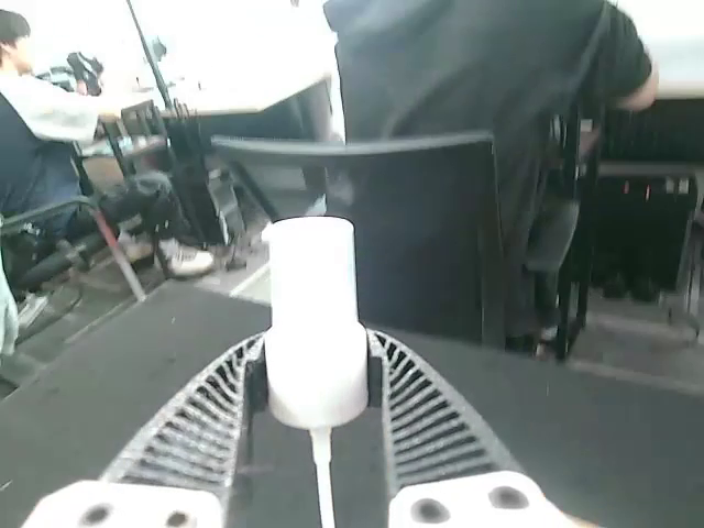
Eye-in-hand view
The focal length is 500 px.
Q1. How far off is the surface at (70,435) from whoever took this picture in metres?
A1. 0.53 meters

Q2. How far off is the surface at (699,109) from whoever took this picture in metres?
A2. 1.28 meters

Q3. How far off is the surface at (420,256) from whoever took this picture in metres?
A3. 0.75 meters

Q4. How far off is the surface at (162,101) from whoever took this picture in metres?
A4. 2.18 meters

Q5. How far off is the surface at (671,118) from whoever took this picture in metres?
A5. 1.31 meters

Q6. How far off is the surface at (37,320) from whoever took this picture in metres?
A6. 1.94 meters

Q7. How much distance separates the camera from the surface at (648,484) in metres?
A7. 0.37 meters

